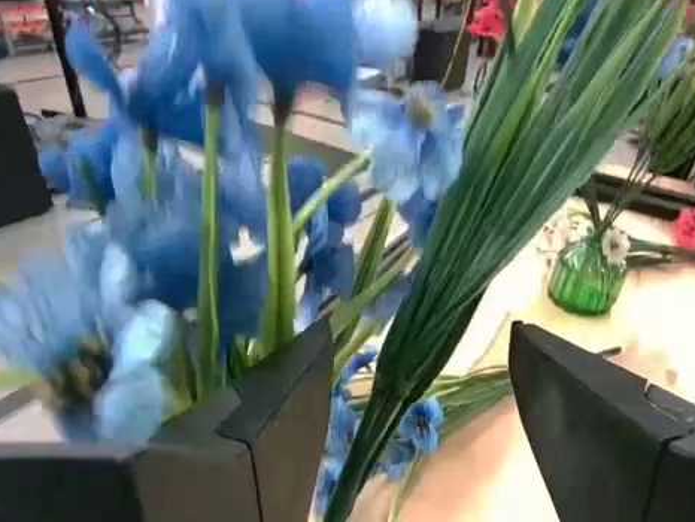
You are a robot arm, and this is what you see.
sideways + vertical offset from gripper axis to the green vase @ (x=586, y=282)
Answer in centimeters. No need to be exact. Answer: Right by 19 cm, down by 13 cm.
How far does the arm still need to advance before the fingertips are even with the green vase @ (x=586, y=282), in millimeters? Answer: 343 mm.
